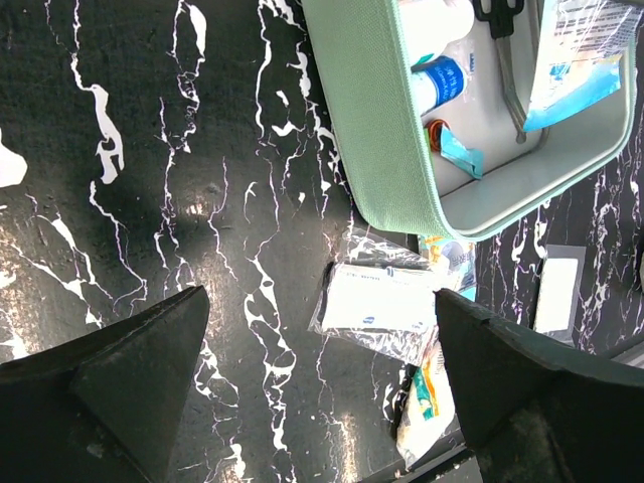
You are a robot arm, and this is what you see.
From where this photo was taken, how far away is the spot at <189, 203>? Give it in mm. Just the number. 242
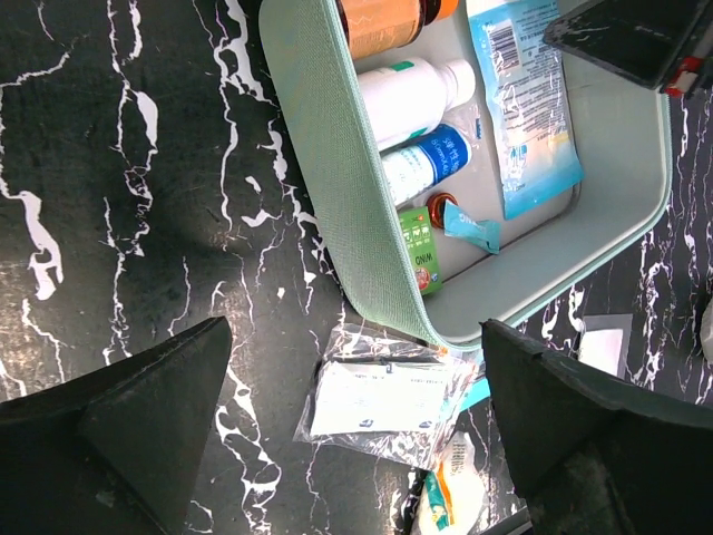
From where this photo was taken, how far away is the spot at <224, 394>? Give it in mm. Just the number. 263
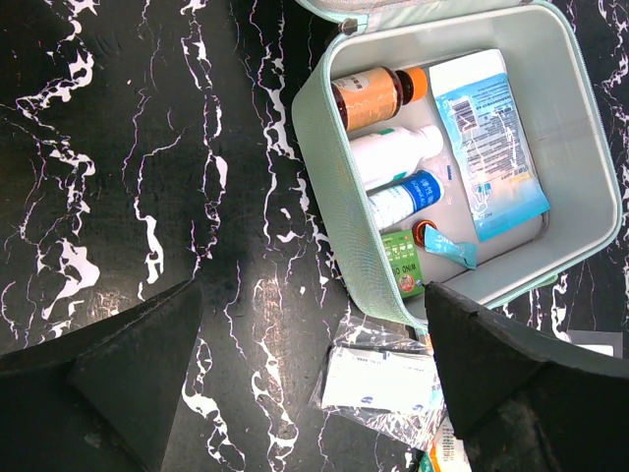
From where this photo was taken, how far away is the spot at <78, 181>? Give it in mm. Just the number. 283
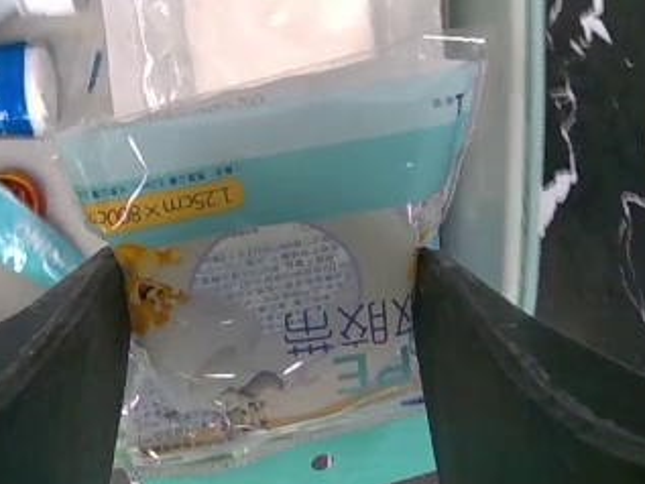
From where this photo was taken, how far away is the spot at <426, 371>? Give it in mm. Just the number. 139
